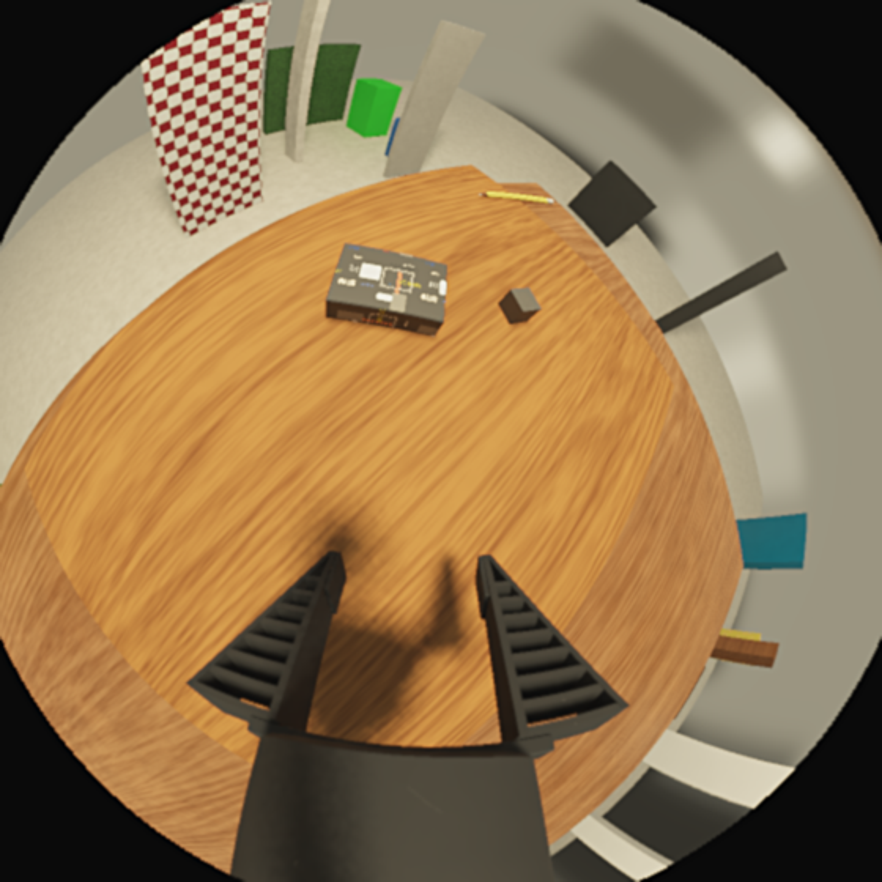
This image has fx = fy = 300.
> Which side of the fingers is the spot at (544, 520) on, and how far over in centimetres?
Right 9.1 cm.
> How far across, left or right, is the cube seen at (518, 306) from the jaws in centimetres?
Right 7.8 cm.
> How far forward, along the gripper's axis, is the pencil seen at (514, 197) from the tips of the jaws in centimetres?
Approx. 26.9 cm.
